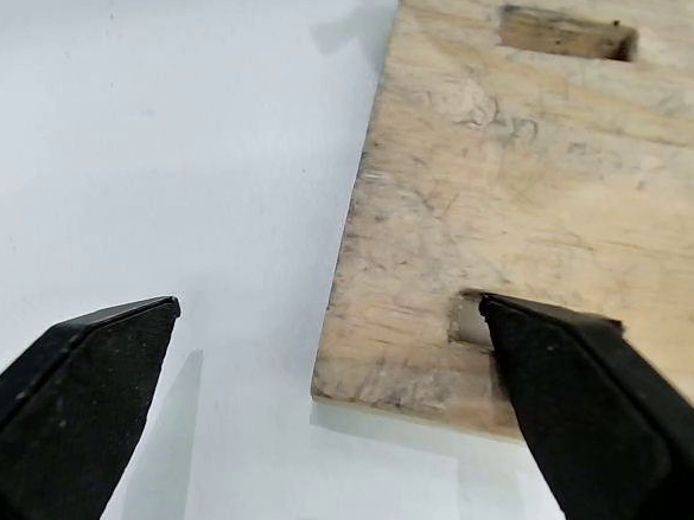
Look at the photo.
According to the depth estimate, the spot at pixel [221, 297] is 0.115 m from the camera.
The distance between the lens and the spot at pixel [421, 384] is 0.089 m.
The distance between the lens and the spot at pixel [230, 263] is 0.120 m.
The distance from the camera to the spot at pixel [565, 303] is 0.098 m.
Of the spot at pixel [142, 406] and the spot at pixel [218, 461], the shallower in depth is the spot at pixel [142, 406].
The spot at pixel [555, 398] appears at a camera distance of 0.068 m.
